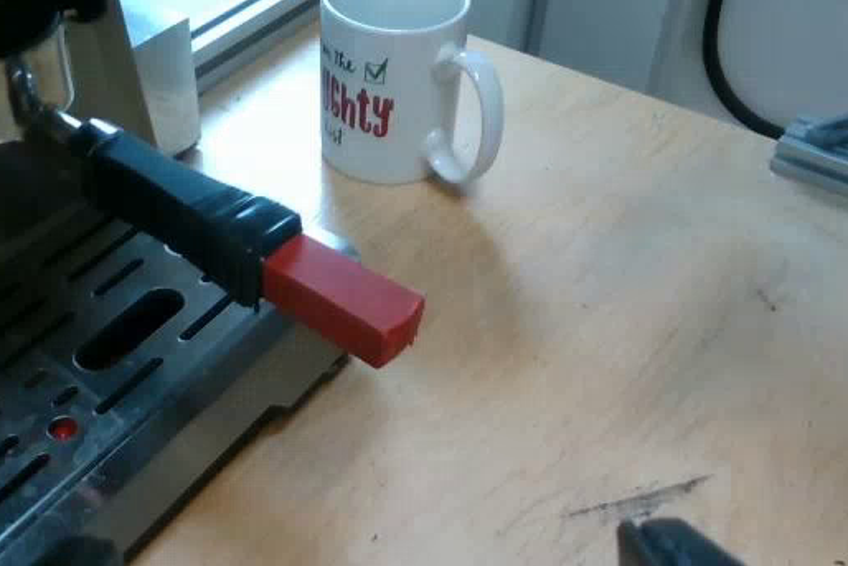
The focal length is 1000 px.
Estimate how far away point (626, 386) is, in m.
0.479
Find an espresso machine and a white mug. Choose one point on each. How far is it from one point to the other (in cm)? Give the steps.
Espresso machine: pixel (35, 372), depth: about 39.5 cm
White mug: pixel (395, 56), depth: about 52.5 cm
Offset across the image: about 22.2 cm
Depth offset = 52.5 - 39.5 = 13.0 cm
Distance = sqrt(offset across the image^2 + depth offset^2) = sqrt(22.2^2 + 13.0^2) = 25.7 cm
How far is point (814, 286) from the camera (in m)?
0.533
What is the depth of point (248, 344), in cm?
41.2
